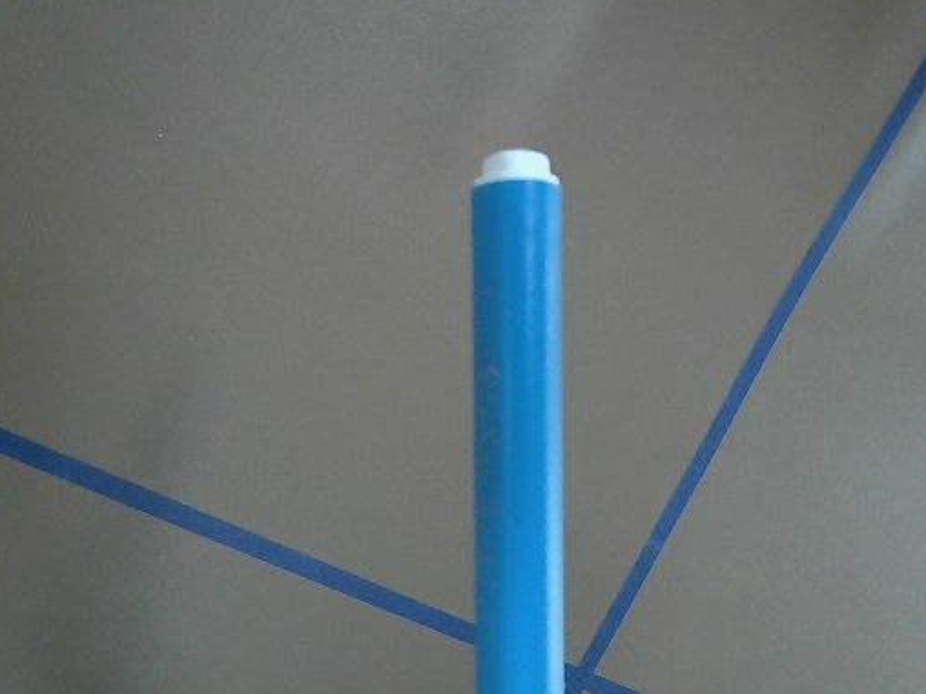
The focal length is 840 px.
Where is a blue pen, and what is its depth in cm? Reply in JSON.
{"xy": [514, 192], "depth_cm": 12.9}
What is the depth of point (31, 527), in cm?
34.8
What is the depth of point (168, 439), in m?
0.357
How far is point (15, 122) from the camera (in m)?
0.323
